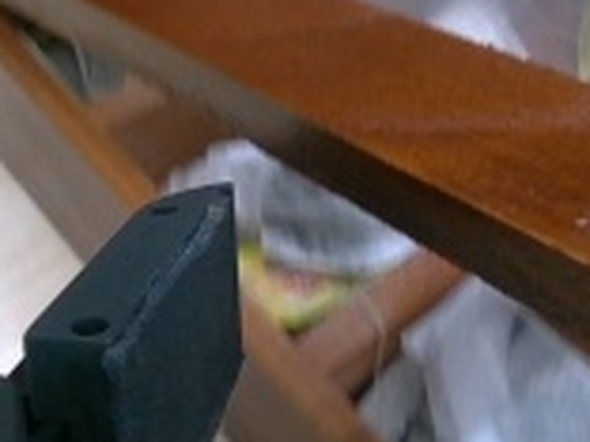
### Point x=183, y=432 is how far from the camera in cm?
8.5

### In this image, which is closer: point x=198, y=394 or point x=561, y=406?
point x=198, y=394

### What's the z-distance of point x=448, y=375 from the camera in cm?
14.4

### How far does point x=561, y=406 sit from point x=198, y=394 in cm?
8.7

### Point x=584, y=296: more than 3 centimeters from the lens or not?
yes

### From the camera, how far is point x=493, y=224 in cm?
7.2

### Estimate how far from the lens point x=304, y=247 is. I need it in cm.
15.4

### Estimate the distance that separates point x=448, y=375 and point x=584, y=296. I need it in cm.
8.0

